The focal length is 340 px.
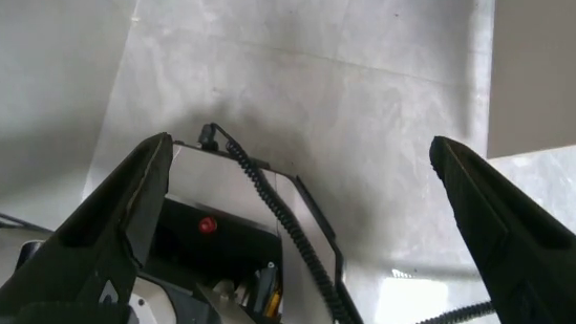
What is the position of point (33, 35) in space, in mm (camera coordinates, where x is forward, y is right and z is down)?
(667, -508, -253)

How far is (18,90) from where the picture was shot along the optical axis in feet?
2.213

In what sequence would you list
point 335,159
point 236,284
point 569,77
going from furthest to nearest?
point 335,159 > point 236,284 > point 569,77

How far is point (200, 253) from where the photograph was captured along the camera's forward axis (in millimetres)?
562

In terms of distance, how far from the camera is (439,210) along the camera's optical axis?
70.6cm

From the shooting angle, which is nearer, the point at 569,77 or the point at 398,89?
the point at 569,77

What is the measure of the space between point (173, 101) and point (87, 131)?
238mm

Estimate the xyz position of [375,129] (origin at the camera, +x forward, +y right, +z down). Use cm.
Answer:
(74.2, 18.6, -7.0)

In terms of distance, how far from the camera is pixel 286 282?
0.527 m

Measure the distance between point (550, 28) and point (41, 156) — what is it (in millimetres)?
950

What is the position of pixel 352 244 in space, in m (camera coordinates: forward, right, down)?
(0.739, 0.136, 0.174)

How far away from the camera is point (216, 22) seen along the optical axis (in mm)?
844

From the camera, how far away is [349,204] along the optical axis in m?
0.744

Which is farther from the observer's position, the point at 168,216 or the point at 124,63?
the point at 124,63

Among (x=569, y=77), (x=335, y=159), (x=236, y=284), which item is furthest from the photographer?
(x=335, y=159)

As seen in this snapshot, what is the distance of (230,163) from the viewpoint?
0.552 m

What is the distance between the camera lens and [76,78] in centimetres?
78.7

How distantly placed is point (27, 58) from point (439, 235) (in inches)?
35.33

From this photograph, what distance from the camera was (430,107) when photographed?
2.368 feet

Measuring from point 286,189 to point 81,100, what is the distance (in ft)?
1.991

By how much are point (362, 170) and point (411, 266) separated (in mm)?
218

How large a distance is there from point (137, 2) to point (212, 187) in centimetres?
62.5
